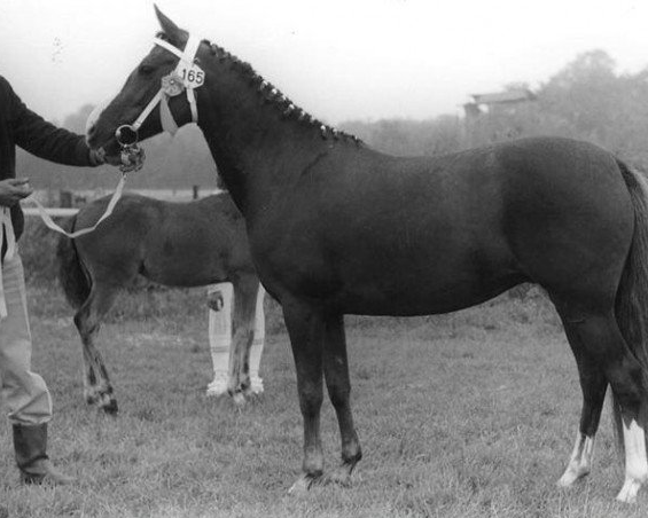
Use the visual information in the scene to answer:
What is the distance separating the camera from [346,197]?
4.10 meters

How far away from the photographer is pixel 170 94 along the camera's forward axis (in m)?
4.22

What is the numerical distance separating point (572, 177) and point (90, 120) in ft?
8.20

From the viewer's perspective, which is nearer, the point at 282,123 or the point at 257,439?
the point at 282,123

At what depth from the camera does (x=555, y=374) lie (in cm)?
742

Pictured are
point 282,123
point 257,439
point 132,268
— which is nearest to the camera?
point 282,123

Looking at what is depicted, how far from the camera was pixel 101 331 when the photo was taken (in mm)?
10342

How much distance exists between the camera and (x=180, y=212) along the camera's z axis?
25.1 feet

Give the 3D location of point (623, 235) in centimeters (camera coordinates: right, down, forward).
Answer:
(140, -11, 377)

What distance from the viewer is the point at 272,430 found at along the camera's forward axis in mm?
5624

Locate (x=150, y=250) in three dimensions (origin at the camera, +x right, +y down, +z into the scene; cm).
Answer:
(-158, -8, 739)

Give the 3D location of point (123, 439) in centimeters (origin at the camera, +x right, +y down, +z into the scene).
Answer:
(-133, 120, 539)

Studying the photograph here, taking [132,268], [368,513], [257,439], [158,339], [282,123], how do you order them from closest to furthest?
[368,513]
[282,123]
[257,439]
[132,268]
[158,339]

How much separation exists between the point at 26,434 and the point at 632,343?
3.19 meters

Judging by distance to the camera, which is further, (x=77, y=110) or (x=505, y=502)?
(x=77, y=110)

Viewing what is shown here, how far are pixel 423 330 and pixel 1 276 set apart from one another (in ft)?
21.2

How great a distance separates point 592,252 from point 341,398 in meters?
1.55

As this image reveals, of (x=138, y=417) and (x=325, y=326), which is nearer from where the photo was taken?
(x=325, y=326)

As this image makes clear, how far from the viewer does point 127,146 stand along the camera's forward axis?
14.0 feet

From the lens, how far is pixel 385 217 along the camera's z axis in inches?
158

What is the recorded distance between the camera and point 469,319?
1017 centimetres

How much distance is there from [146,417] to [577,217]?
149 inches

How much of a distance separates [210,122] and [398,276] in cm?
132
